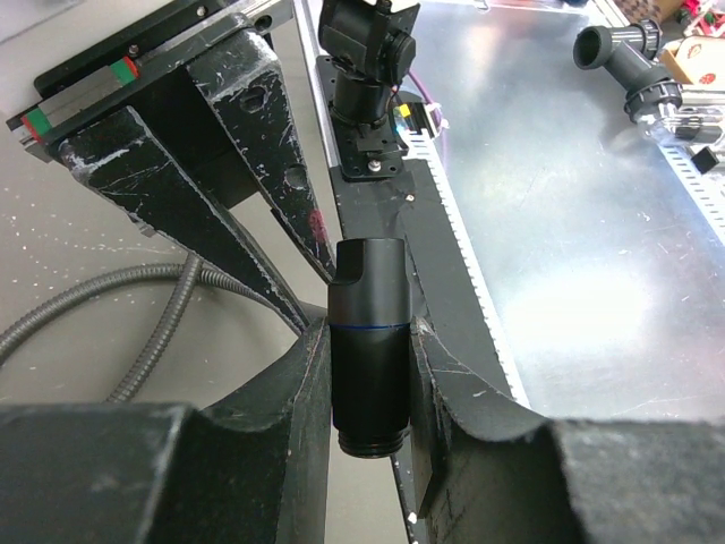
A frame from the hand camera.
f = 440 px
**Question:** Measure the point at (101, 96) to the point at (321, 523), straight line. Give it in mm. Number only.
**Answer:** 119

**Question:** Is the point at (101, 96) more distant from the camera than 70 mm? (yes/no)
**Answer:** yes

**Question:** The point at (51, 311) or the point at (321, 523): which one is nearer the camera?
**Answer:** point at (321, 523)

**Question:** In this photo, does the point at (491, 343) lie less than 200 mm from the point the shot was taken from? (yes/no)
**Answer:** no

**Question:** Please tell me the depth of the point at (155, 246) as seen from the camera. Give it in mm. Number only.
**Answer:** 387

**Question:** The point at (355, 486) is it farther from camera than the point at (578, 291)? (yes/no)
**Answer:** no

**Question:** Q: distance between the point at (491, 343) and the point at (578, 291), in mm? Number only.
**Answer:** 126

